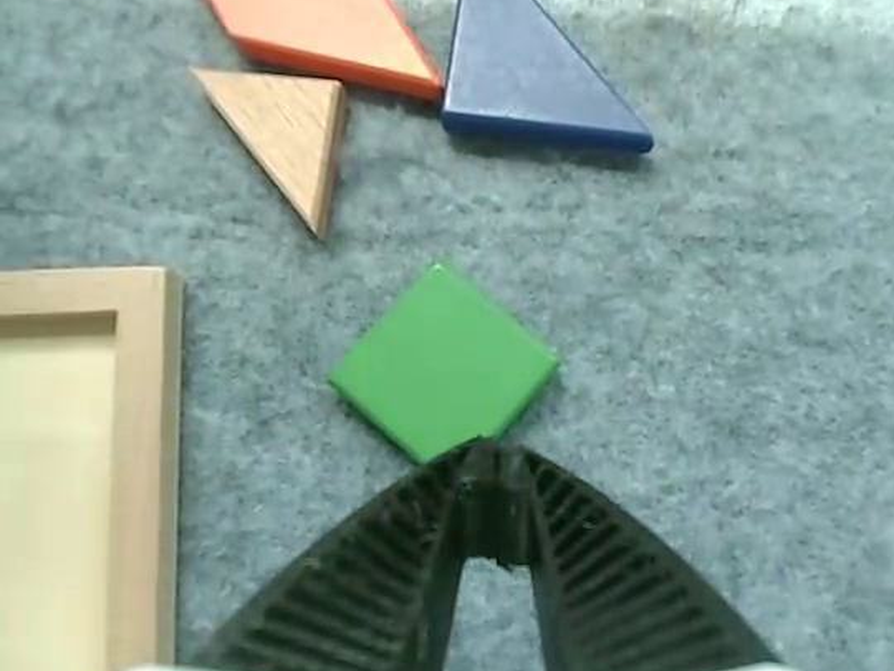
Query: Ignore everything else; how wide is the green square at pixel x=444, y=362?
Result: 3.6 cm.
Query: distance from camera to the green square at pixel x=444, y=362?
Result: 15.7 cm.
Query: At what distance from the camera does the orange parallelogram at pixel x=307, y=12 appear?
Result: 17.0 cm.
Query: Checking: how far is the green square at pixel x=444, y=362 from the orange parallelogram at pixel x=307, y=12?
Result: 8.6 cm.
